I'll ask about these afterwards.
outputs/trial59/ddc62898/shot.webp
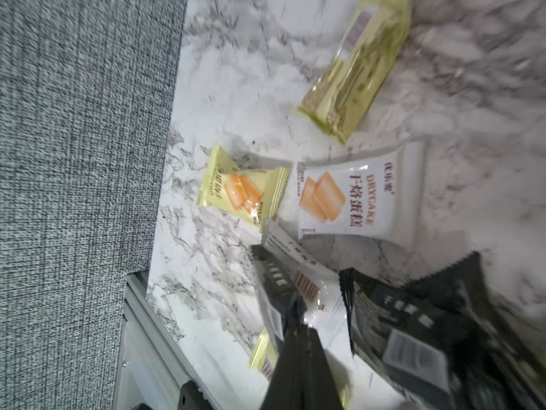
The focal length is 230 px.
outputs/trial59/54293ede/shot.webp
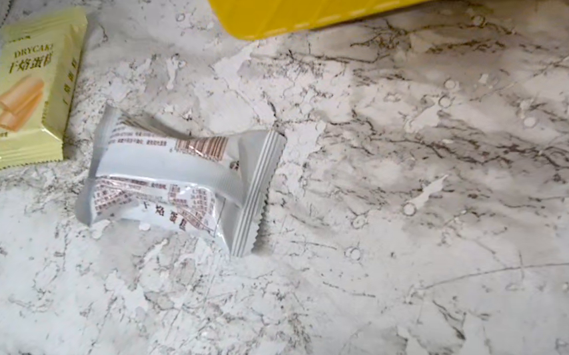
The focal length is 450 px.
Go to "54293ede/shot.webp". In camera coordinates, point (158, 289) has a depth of 195 millimeters.
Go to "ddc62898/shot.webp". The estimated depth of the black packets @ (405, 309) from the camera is 98 millimeters.
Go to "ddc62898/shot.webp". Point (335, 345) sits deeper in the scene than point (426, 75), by 34 millimeters.
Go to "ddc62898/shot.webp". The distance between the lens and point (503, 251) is 95 millimeters.
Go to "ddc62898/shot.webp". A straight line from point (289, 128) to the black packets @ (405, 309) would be 138 millimeters long.
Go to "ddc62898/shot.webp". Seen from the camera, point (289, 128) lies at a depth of 180 millimeters.
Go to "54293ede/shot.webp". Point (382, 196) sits 183 millimeters from the camera.
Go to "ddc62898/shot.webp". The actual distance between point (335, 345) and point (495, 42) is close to 182 millimeters.
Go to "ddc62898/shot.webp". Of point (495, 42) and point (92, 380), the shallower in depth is point (495, 42).
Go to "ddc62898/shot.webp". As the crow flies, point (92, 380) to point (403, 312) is 568 millimeters.
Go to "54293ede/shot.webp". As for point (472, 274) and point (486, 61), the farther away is point (486, 61).
